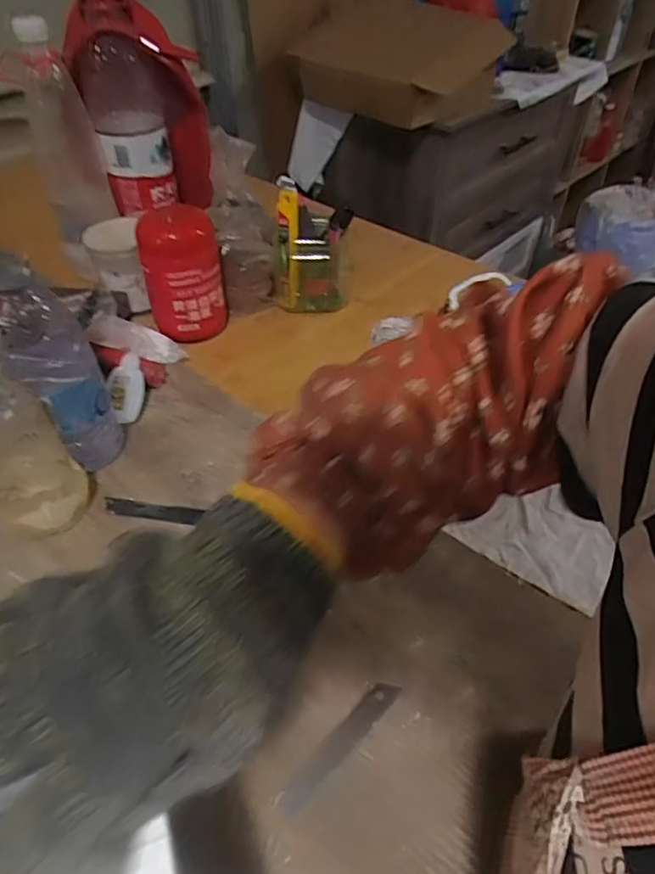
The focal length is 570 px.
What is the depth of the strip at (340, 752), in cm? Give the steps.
Opposite edges: (393, 685), (282, 811)
Actual size: about 10.4 cm
Size in pixels = sqrt((393 - 282)^2 + (811 - 685)^2) = 168 px
Depth = focal length * actual size / size in pixels = 570 * 10.4 / 168 = 35.3 cm
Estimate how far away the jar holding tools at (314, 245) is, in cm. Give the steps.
Opposite edges: (295, 186), (285, 310)
Actual size: about 15.6 cm
Size in pixels = sqrt((295 - 285)^2 + (310 - 186)^2) = 124 px
Depth = focal length * actual size / size in pixels = 570 * 15.6 / 124 = 71.7 cm
